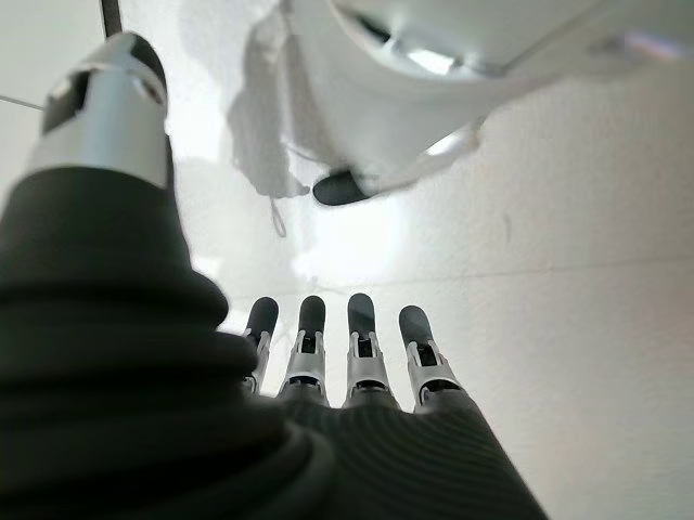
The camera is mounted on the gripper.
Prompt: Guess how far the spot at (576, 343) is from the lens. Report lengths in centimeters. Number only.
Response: 68.6

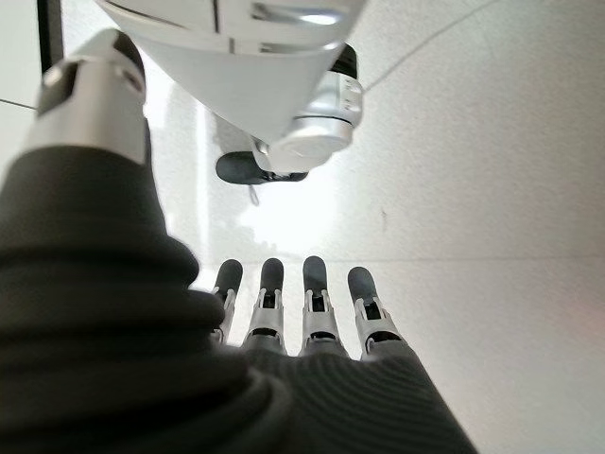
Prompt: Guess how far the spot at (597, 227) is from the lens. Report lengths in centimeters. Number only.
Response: 65.1

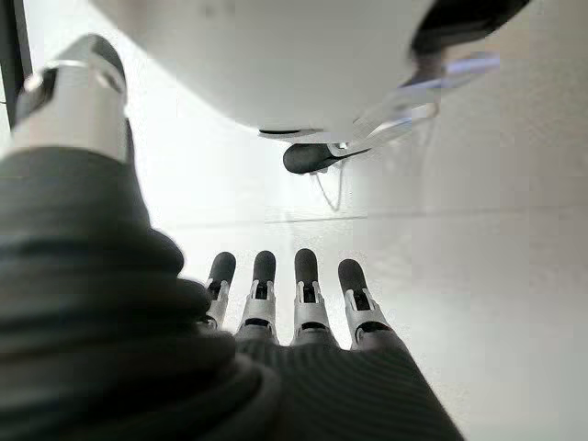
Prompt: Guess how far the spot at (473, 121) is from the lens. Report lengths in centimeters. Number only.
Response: 36.9

